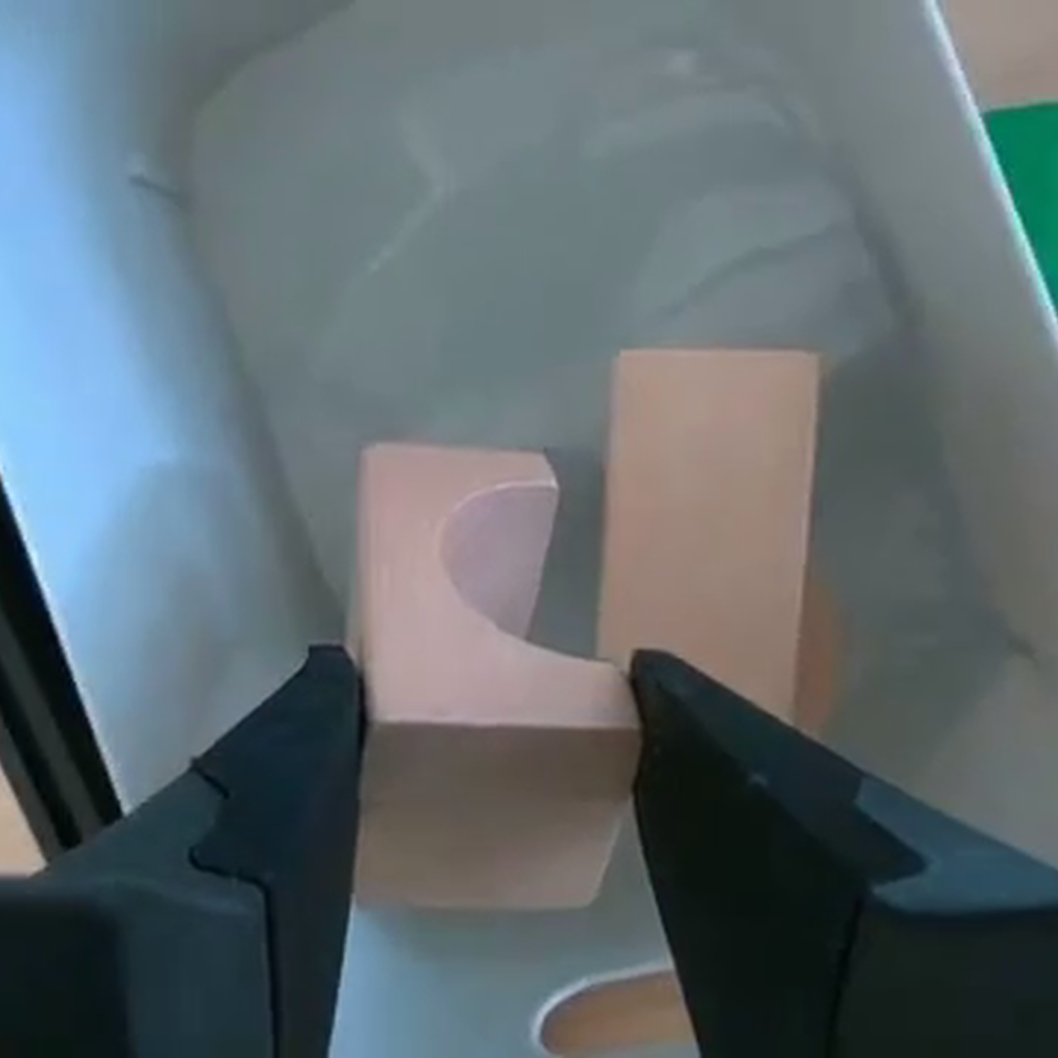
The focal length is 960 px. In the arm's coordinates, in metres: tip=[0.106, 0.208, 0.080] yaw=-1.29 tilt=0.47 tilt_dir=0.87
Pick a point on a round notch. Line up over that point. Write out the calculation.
Round notch: pixel (477, 662)
Going straight down, the gripper lands at: (499, 705)
Error right in the picture: about -0.003 m
Error up in the picture: about 0.005 m
Picture right, in the arm's axes = (cos(yaw), sin(yaw)) = (cos(-1.29), sin(-1.29)) = (0.277, -0.961)
Picture up, in the arm's axes = (-sin(yaw), cos(yaw)) = (0.961, 0.277)
Move = error right * picture right + error up * picture up = -0.003 * (0.277, -0.961) + 0.005 * (0.961, 0.277) = (0.004, 0.004) m
New position = tip + move = (0.106, 0.208) + (0.004, 0.004) = (0.110, 0.212) m
Length of the move = sqrt(0.004^2 + 0.004^2) = 0.006 m
Already lined up (within 0.02 m)? 0.006 < 0.02, so yes
